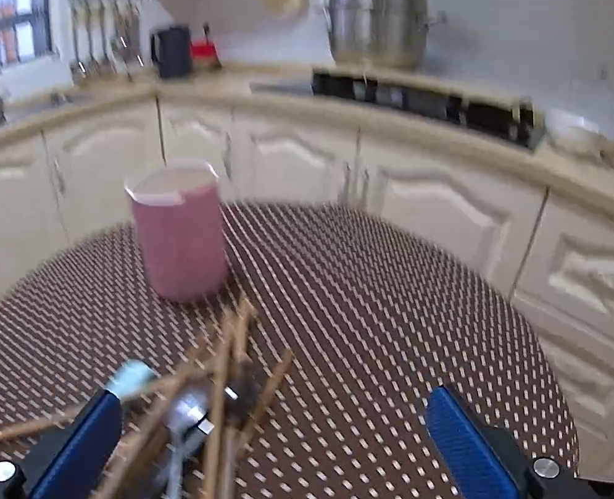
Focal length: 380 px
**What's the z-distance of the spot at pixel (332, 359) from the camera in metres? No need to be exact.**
Roughly 0.29 meters.

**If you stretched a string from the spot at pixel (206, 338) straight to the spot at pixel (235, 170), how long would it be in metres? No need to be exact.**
Roughly 0.86 meters.

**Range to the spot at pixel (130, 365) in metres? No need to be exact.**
Roughly 0.26 meters.

